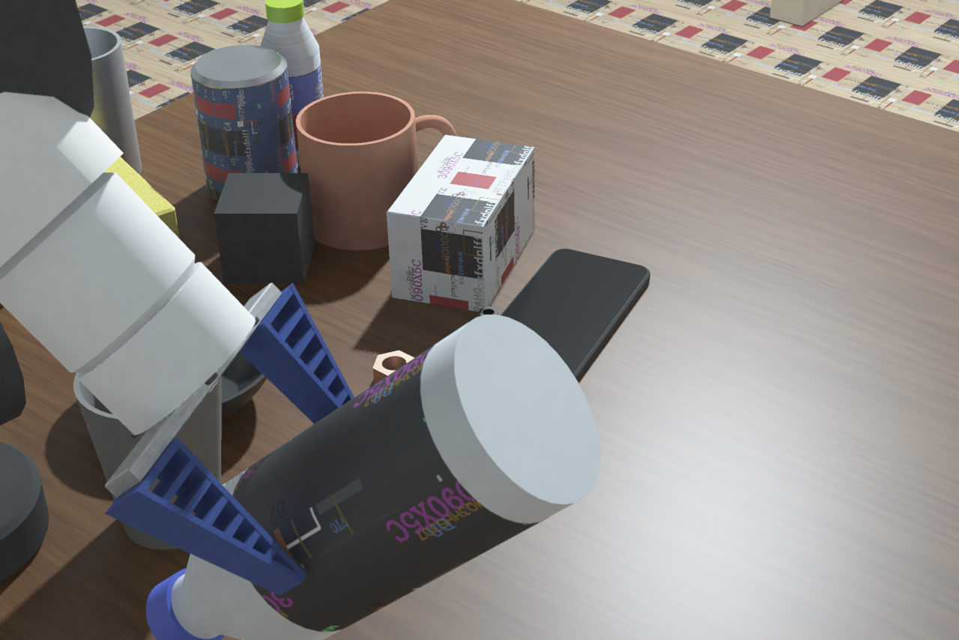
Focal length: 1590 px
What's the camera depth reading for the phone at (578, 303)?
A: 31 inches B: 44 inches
B
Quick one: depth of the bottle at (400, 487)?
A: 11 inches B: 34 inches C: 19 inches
C
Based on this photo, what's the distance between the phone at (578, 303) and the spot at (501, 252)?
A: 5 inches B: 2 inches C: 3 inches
C
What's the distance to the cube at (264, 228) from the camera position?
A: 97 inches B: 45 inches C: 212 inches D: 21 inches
B
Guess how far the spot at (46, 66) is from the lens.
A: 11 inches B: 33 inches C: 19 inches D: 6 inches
C
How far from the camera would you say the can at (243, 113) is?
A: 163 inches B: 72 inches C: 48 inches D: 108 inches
C
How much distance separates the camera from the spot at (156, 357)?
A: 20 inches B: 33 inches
A
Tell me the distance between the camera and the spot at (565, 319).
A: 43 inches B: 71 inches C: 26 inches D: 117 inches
A
